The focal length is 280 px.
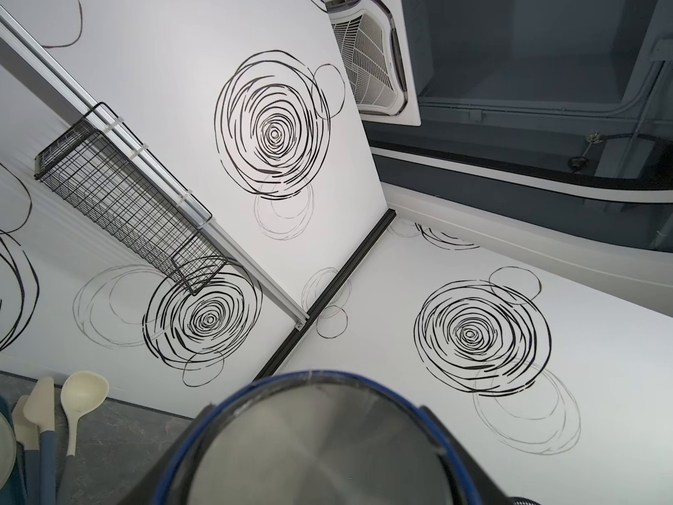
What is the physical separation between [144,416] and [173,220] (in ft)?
1.45

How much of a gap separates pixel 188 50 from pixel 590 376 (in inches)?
41.83

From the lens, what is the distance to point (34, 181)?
0.43 m

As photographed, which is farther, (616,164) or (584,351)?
(616,164)

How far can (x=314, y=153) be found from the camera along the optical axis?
2.606 ft

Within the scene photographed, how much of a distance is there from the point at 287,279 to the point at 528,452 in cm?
70.6

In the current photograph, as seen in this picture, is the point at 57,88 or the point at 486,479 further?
the point at 57,88

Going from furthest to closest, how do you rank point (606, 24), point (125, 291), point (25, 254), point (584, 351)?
point (606, 24), point (584, 351), point (125, 291), point (25, 254)

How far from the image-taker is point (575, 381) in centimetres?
68.0

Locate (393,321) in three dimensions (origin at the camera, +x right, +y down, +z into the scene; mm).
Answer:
(176, 206, 909)

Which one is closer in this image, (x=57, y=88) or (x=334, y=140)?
(x=57, y=88)

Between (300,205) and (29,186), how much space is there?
562 mm

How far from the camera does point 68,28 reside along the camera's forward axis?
1.315 feet

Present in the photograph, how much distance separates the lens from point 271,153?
703 mm

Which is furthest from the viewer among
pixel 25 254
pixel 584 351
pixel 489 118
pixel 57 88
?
pixel 489 118

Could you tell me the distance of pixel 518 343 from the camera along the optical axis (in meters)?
0.76

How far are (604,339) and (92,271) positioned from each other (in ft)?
3.73

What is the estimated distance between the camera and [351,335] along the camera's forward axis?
933 millimetres

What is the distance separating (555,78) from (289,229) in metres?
2.13

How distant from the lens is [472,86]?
7.218 feet

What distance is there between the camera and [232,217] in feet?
2.25

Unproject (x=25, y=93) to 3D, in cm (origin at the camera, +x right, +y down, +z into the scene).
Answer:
(-47.0, -22.5, 39.2)

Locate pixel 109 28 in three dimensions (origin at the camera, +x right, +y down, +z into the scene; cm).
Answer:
(-36.8, -33.9, 43.2)
